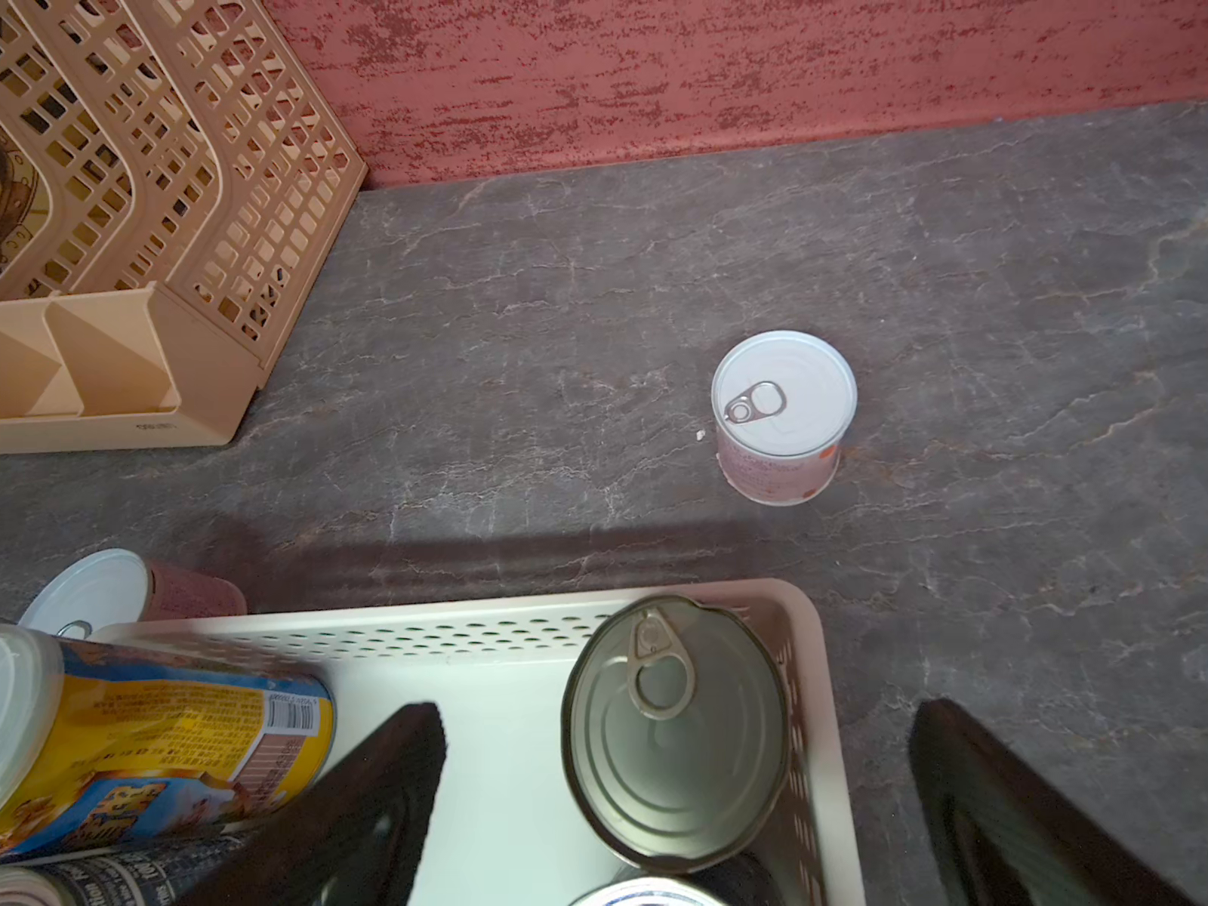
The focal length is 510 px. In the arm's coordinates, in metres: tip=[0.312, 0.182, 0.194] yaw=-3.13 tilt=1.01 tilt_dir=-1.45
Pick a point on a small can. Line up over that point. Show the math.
Small can: pixel (785, 388)
Where the gripper would land: (711, 748)
Offset right in the image ≈ 0.041 m
Offset up in the image ≈ 0.159 m
Image right, in the arm's axes = (cos(yaw), sin(yaw)) = (cos(-3.13), sin(-3.13)) = (-1.000, -0.012)
Image up, in the arm's axes = (-sin(yaw), cos(yaw)) = (0.012, -1.000)
Move = offset right × image right + offset up × image up = 0.041 × (-1.000, -0.012) + 0.159 × (0.012, -1.000) = (-0.039, -0.159) m
Target = tip + move = (0.312, 0.182) + (-0.039, -0.159) = (0.273, 0.023) m
Distance to move = √((-0.039)² + (-0.159)²) = 0.164 m
Lined up already (within 0.02 m)? 0.164 ≥ 0.02, so no
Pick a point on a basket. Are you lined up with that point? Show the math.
Basket: pixel (483, 658)
Where the gripper would land: (711, 748)
Offset right in the image ≈ -0.135 m
Offset up in the image ≈ 0.043 m
Image right, in the arm's axes = (cos(yaw), sin(yaw)) = (cos(-3.13), sin(-3.13)) = (-1.000, -0.012)
Image up, in the arm's axes = (-sin(yaw), cos(yaw)) = (0.012, -1.000)
Move = offset right × image right + offset up × image up = -0.135 × (-1.000, -0.012) + 0.043 × (0.012, -1.000) = (0.136, -0.041) m
Target = tip + move = (0.312, 0.182) + (0.136, -0.041) = (0.448, 0.141) m
Distance to move = √(0.136² + (-0.041)²) = 0.142 m
Lined up (within 0.02 m)? 0.142 ≥ 0.02, so no
